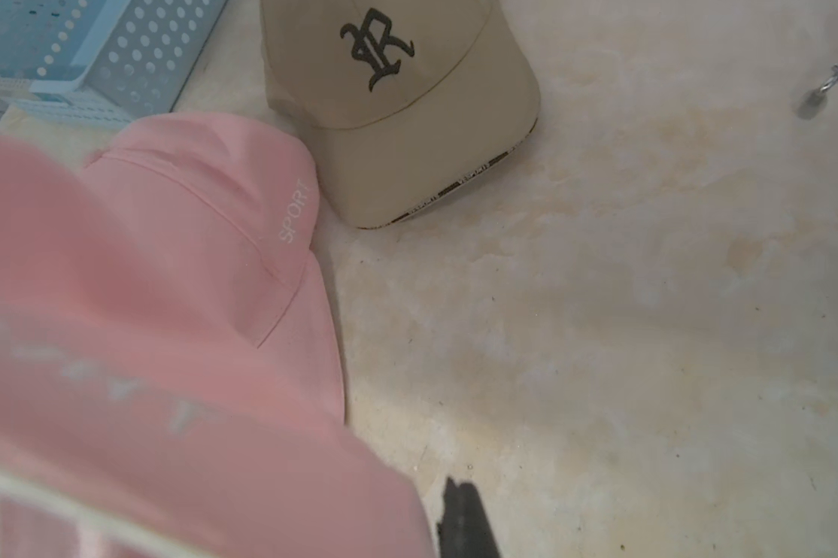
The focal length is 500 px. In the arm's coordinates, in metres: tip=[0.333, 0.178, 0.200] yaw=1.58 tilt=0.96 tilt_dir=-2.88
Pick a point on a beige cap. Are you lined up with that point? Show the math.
Beige cap: at (385, 53)
Going straight down, the gripper lands at: (556, 481)
Error right in the image ≈ -0.080 m
Error up in the image ≈ 0.227 m
Image right, in the arm's axes = (cos(yaw), sin(yaw)) = (cos(1.58), sin(1.58)) = (-0.009, 1.000)
Image up, in the arm's axes = (-sin(yaw), cos(yaw)) = (-1.000, -0.009)
Move = error right × image right + error up × image up = -0.080 × (-0.009, 1.000) + 0.227 × (-1.000, -0.009) = (-0.226, -0.082) m
Target = tip + move = (0.333, 0.178) + (-0.226, -0.082) = (0.107, 0.096) m
Distance to move = √((-0.226)² + (-0.082)²) = 0.240 m
Lined up (within 0.02 m)? 0.240 ≥ 0.02, so no
